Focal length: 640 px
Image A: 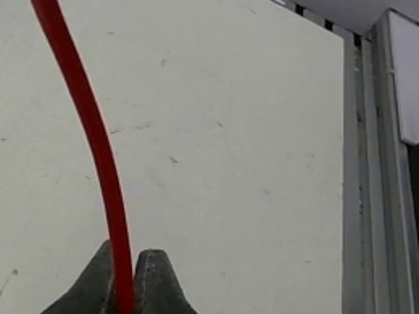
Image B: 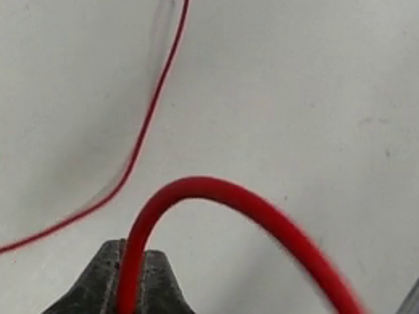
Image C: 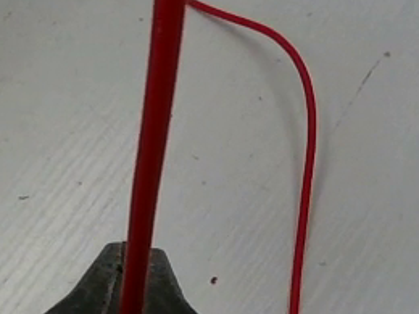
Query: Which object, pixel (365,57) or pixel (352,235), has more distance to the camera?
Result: Pixel (365,57) lies farther out.
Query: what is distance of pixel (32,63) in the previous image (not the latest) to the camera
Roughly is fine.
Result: It's roughly 35 centimetres from the lens.
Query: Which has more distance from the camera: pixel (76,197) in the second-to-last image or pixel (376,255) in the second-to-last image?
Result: It would be pixel (376,255) in the second-to-last image.
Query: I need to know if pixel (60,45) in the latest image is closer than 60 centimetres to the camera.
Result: Yes
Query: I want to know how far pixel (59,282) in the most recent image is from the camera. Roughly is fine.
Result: Around 21 centimetres.
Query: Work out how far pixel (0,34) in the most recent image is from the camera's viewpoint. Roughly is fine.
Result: It's roughly 26 centimetres from the lens.
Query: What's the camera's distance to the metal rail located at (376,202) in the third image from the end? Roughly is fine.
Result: Looks like 42 centimetres.
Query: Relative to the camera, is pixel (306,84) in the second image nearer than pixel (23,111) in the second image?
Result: No
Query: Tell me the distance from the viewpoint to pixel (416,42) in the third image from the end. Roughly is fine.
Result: Somewhere near 59 centimetres.
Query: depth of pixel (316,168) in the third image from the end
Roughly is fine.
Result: Somewhere near 39 centimetres.
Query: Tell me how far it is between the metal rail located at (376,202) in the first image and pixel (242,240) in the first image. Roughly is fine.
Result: 14 centimetres or so.
